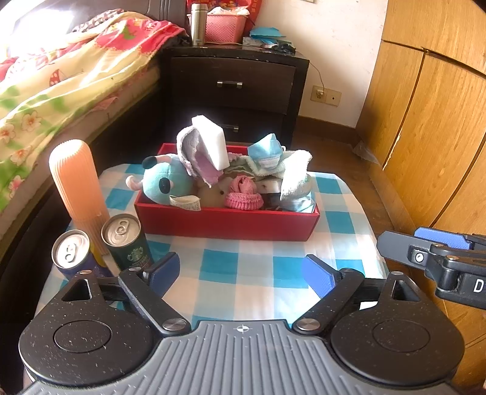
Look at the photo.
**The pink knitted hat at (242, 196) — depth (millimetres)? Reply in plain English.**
The pink knitted hat at (242, 196) has a depth from the camera of 320 mm.

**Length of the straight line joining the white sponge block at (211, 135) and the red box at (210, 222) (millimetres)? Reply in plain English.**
The 3D distance between the white sponge block at (211, 135) and the red box at (210, 222) comes to 129 mm.

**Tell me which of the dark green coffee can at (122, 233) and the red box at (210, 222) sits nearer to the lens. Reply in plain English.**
The dark green coffee can at (122, 233) and the red box at (210, 222) differ in depth, and the closer of them is the dark green coffee can.

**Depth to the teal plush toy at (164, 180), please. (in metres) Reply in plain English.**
Seen from the camera, the teal plush toy at (164, 180) lies at a depth of 0.248 m.

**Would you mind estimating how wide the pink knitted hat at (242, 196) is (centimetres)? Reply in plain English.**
A gripper closing on the pink knitted hat at (242, 196) needs an opening of about 4.8 cm.

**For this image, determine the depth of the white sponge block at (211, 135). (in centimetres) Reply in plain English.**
The distance from the camera to the white sponge block at (211, 135) is 28.5 cm.

